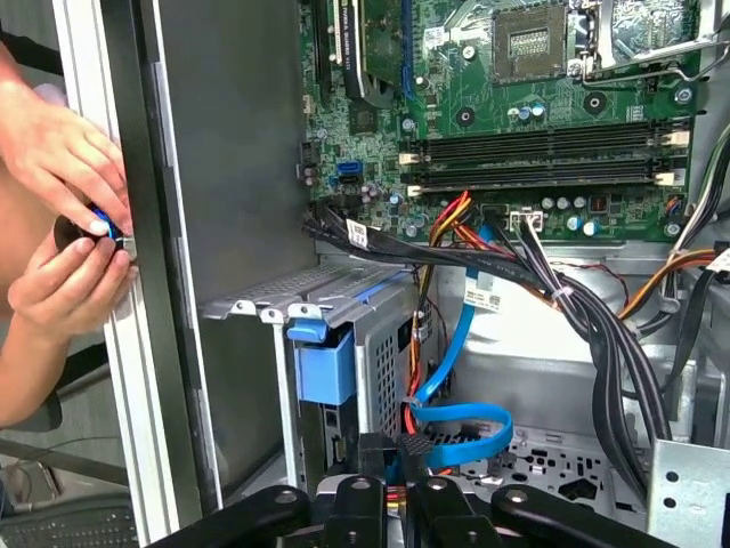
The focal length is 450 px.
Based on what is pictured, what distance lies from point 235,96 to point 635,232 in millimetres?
248

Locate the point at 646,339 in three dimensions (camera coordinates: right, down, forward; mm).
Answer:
(156, 33, 246)

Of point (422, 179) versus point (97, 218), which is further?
point (97, 218)

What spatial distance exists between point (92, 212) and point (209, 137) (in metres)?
0.243

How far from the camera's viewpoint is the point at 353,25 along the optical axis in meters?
0.240

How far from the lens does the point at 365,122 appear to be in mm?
320

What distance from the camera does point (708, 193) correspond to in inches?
9.60

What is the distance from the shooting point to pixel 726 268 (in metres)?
0.188

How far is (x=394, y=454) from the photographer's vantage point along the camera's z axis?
148 mm

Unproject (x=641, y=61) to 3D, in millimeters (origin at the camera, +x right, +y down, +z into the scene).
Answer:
(147, -114, 235)

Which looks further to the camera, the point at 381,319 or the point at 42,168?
the point at 42,168

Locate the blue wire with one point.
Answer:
[463,452]

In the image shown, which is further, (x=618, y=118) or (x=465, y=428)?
(x=465, y=428)

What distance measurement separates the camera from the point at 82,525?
77.1 cm

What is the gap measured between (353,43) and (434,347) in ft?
0.664

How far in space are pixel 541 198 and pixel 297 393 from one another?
187 mm

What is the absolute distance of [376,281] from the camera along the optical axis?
0.284 metres

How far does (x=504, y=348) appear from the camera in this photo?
33.0 centimetres
